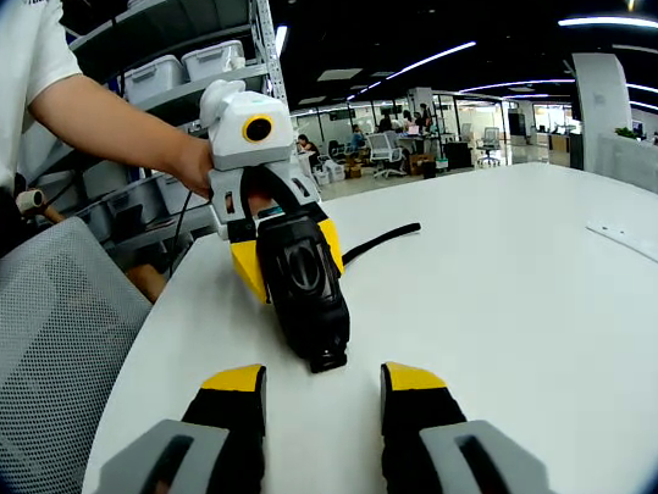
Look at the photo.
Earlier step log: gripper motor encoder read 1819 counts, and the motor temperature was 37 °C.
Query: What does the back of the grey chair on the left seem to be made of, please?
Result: Woven mesh
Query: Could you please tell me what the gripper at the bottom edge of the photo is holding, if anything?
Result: Nothing
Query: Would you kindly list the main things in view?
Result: White table, hand-held gripper, black object, person's arm, shelves, bins, office chairs, people
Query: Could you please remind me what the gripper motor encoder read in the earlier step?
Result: The gripper motor encoder read 1819 counts.
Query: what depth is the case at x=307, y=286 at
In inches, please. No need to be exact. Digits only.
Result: 6
